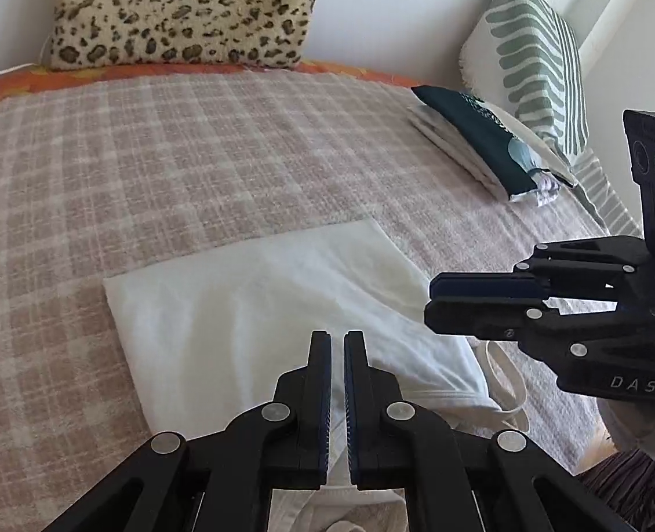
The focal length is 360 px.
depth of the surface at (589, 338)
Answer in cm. 11.7 cm, roughly.
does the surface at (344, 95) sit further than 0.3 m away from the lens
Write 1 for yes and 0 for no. 1
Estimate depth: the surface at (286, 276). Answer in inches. Its depth is about 8.8 in.
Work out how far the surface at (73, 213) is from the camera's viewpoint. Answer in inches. 7.9 in.
